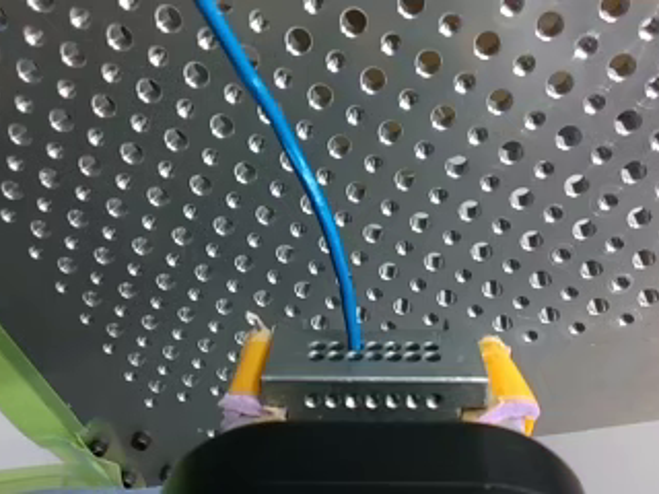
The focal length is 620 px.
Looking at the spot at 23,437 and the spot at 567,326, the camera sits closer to the spot at 567,326.
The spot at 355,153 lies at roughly 23.4 cm from the camera.
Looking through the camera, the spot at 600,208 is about 23.2 cm away.
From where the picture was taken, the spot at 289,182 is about 24.6 cm away.
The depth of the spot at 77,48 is 22.9 cm.
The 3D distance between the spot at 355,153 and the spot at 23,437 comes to 27.9 cm.
